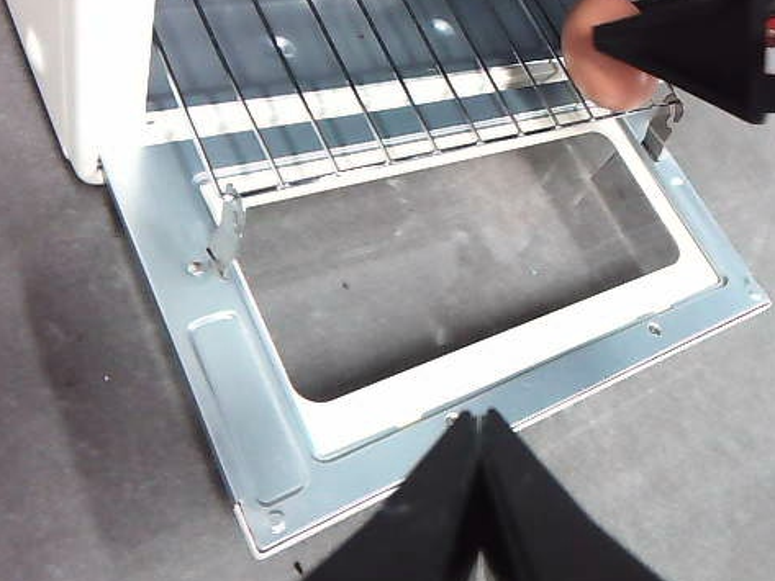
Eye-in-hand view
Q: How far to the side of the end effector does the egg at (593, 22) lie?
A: right: 0.052 metres
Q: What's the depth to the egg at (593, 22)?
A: 0.350 metres
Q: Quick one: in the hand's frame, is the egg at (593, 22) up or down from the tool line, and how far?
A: up: 0.050 metres
